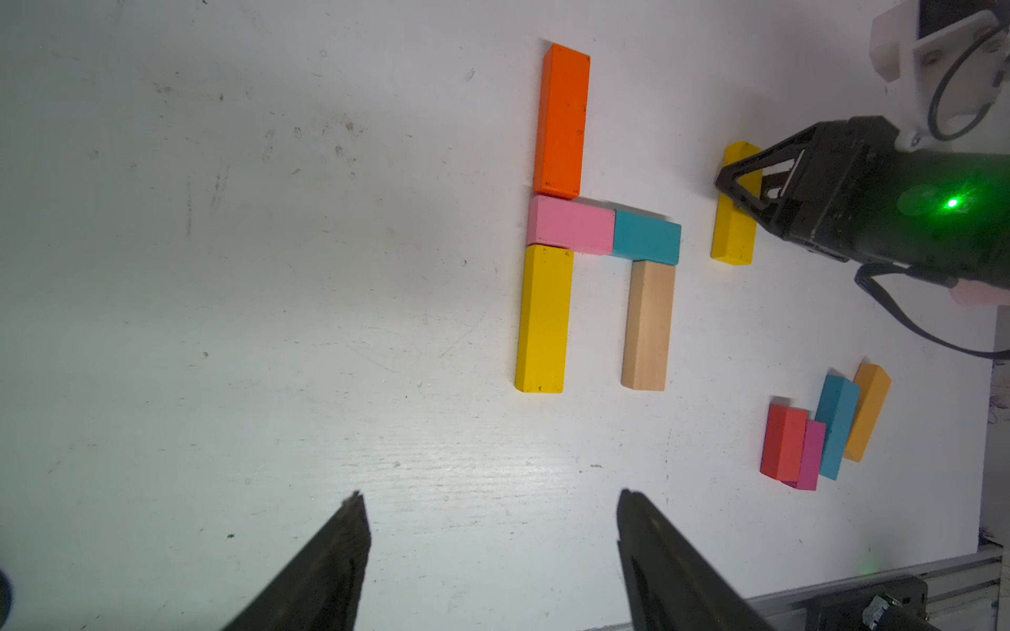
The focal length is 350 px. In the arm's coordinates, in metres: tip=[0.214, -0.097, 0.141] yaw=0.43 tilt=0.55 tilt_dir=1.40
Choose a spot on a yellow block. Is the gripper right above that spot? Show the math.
Yellow block: at (548, 261)
Going straight down, the gripper lands at: (430, 394)
Gap right in the picture ≈ 0.073 m
Gap up in the picture ≈ 0.078 m
Picture right, in the arm's axes = (cos(yaw), sin(yaw)) = (cos(0.43), sin(0.43)) = (0.909, 0.417)
Picture up, in the arm's axes = (-sin(yaw), cos(yaw)) = (-0.417, 0.909)
Move = gap right × picture right + gap up × picture up = 0.073 × (0.909, 0.417) + 0.078 × (-0.417, 0.909) = (0.034, 0.101) m
New position = tip + move = (0.214, -0.097) + (0.034, 0.101) = (0.248, 0.004) m
Length of the move = √(0.034² + 0.101²) = 0.107 m
Lined up (within 0.02 m)? 0.107 ≥ 0.02, so no
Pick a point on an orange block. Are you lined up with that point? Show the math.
Orange block: at (566, 64)
Going straight down, the gripper lands at: (430, 394)
Gap right in the picture ≈ 0.085 m
Gap up in the picture ≈ 0.198 m
Picture right, in the arm's axes = (cos(yaw), sin(yaw)) = (cos(0.43), sin(0.43)) = (0.909, 0.417)
Picture up, in the arm's axes = (-sin(yaw), cos(yaw)) = (-0.417, 0.909)
Move = gap right × picture right + gap up × picture up = 0.085 × (0.909, 0.417) + 0.198 × (-0.417, 0.909) = (-0.005, 0.215) m
New position = tip + move = (0.214, -0.097) + (-0.005, 0.215) = (0.209, 0.118) m
Length of the move = √((-0.005)² + 0.215²) = 0.215 m
Lined up (within 0.02 m)? 0.215 ≥ 0.02, so no
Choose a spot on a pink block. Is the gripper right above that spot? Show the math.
Pink block: at (566, 224)
Going straight down, the gripper lands at: (430, 394)
Gap right in the picture ≈ 0.085 m
Gap up in the picture ≈ 0.101 m
Picture right, in the arm's axes = (cos(yaw), sin(yaw)) = (cos(0.43), sin(0.43)) = (0.909, 0.417)
Picture up, in the arm's axes = (-sin(yaw), cos(yaw)) = (-0.417, 0.909)
Move = gap right × picture right + gap up × picture up = 0.085 × (0.909, 0.417) + 0.101 × (-0.417, 0.909) = (0.035, 0.127) m
New position = tip + move = (0.214, -0.097) + (0.035, 0.127) = (0.249, 0.030) m
Length of the move = √(0.035² + 0.127²) = 0.132 m
Lined up (within 0.02 m)? 0.132 ≥ 0.02, so no
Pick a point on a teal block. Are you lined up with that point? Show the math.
Teal block: at (647, 237)
Going straight down, the gripper lands at: (430, 394)
Gap right in the picture ≈ 0.151 m
Gap up in the picture ≈ 0.096 m
Picture right, in the arm's axes = (cos(yaw), sin(yaw)) = (cos(0.43), sin(0.43)) = (0.909, 0.417)
Picture up, in the arm's axes = (-sin(yaw), cos(yaw)) = (-0.417, 0.909)
Move = gap right × picture right + gap up × picture up = 0.151 × (0.909, 0.417) + 0.096 × (-0.417, 0.909) = (0.097, 0.150) m
New position = tip + move = (0.214, -0.097) + (0.097, 0.150) = (0.311, 0.053) m
Length of the move = √(0.097² + 0.150²) = 0.179 m
Lined up (within 0.02 m)? 0.179 ≥ 0.02, so no
